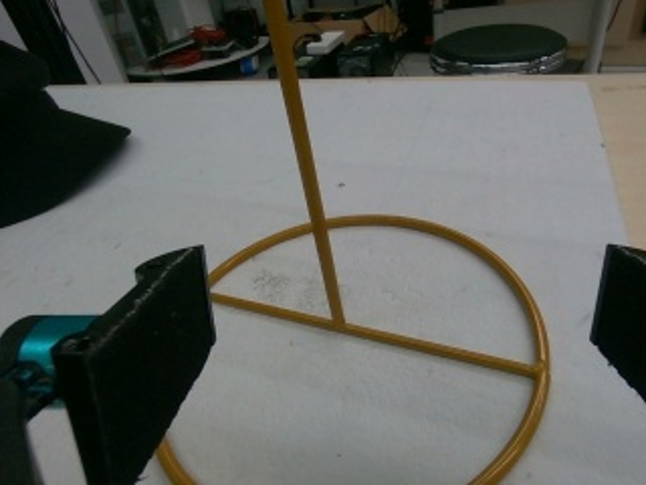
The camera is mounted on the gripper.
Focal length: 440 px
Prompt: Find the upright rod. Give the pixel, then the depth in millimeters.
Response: [301, 152], 134 mm

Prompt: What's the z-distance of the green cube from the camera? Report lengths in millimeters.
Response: green cube not found

